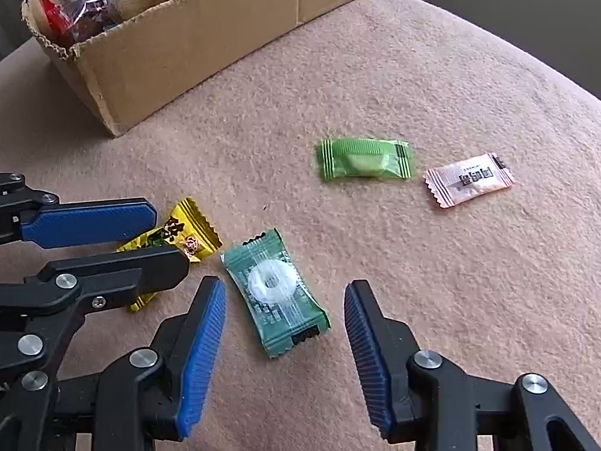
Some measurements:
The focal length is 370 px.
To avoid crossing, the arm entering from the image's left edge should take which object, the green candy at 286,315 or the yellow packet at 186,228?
The yellow packet

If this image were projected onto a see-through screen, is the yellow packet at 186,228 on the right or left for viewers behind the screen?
Right

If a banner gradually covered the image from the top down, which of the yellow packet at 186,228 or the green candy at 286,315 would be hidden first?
The yellow packet

